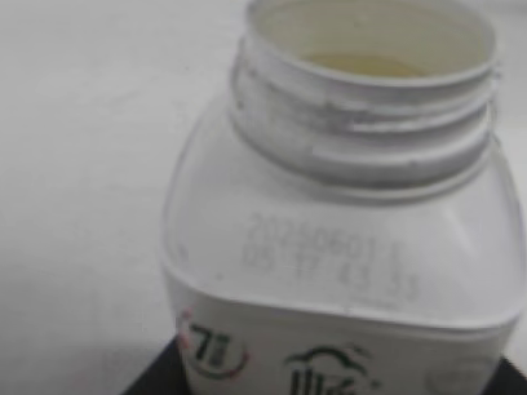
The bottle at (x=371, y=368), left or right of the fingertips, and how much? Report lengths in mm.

5 millimeters right

